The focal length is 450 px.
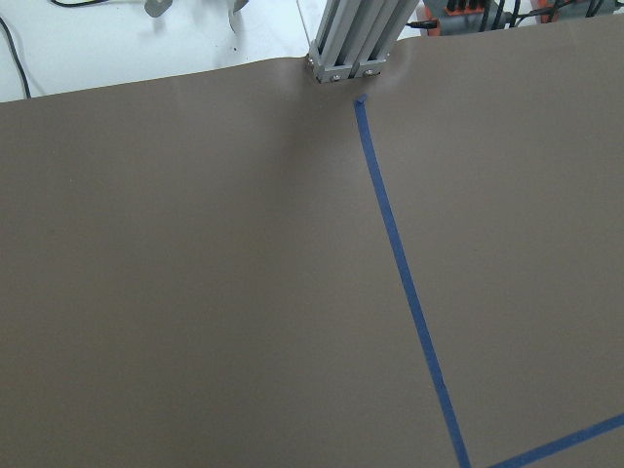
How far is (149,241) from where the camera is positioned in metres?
0.371

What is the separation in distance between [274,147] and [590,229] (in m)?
0.320

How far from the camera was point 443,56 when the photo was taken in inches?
17.84

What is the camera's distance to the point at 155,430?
0.345m

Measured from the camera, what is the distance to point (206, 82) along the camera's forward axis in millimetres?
403

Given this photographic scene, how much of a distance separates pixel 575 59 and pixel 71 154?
507 mm

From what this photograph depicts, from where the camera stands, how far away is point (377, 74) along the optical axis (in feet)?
1.426

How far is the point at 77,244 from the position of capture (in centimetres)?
36.0

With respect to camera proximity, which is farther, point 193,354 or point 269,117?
point 269,117

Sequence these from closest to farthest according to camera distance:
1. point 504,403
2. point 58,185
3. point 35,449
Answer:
point 35,449 → point 58,185 → point 504,403

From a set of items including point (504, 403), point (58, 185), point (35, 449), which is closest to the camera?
point (35, 449)

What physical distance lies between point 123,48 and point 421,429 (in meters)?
0.495

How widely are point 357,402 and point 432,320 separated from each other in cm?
9.7

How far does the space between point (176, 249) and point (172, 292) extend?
0.035 meters

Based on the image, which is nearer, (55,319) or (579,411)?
(55,319)

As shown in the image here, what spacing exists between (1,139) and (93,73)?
164 mm

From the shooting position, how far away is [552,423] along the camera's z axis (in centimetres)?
40.2

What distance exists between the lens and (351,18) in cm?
33.5

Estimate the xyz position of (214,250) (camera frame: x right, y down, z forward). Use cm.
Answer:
(-8.2, 1.1, 37.8)

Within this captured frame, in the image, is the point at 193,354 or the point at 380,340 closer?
the point at 193,354

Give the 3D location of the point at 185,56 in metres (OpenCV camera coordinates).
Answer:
(-0.144, -0.205, 0.515)

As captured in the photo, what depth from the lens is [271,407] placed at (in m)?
0.363

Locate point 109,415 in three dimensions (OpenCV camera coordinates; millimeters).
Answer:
(-153, 135, 342)
